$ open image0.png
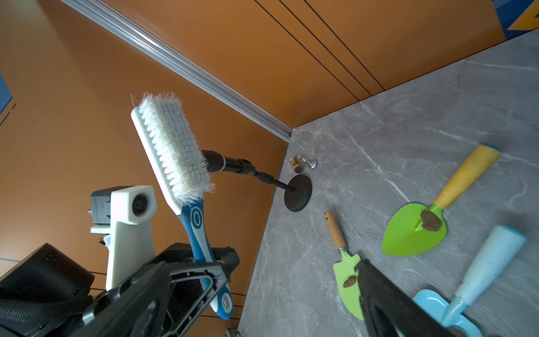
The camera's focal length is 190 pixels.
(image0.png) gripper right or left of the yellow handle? left
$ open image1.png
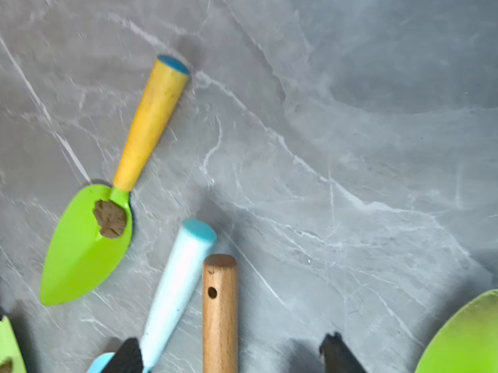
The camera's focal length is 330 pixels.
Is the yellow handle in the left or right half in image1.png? left
